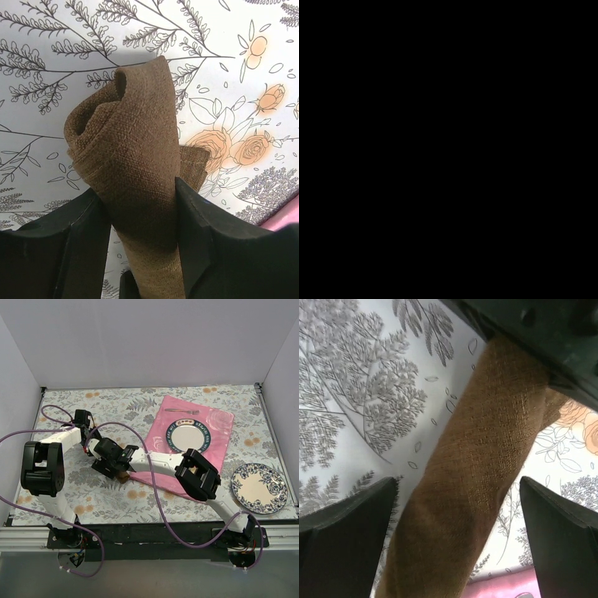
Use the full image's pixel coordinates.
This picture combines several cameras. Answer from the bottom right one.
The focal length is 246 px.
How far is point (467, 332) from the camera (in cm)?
14.4
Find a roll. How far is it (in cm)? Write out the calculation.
Pixel: (477, 461)
Edges: (428, 461), (503, 499)
Span in the image = √((503 − 428)² + (499 − 461)²) = 84 px
True span ≈ 4.6 cm
Distance = focal length × true span / span in the image = 246 × 4.6 / 84 = 13.5 cm
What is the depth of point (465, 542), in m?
0.132
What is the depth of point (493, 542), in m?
0.178
